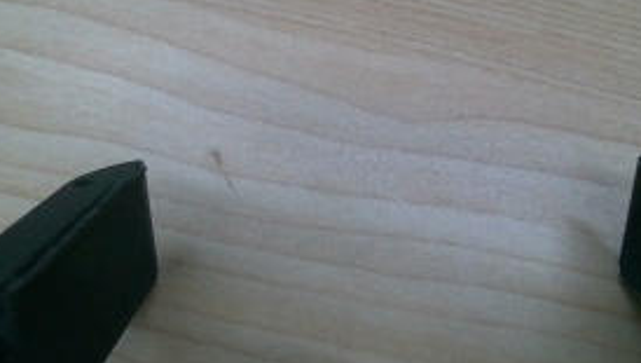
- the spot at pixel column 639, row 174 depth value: 78 mm
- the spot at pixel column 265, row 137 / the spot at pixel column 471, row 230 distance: 48 mm
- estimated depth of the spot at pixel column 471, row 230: 104 mm
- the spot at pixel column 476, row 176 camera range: 108 mm
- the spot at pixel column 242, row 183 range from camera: 109 mm
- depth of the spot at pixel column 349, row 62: 117 mm
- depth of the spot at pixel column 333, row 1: 125 mm
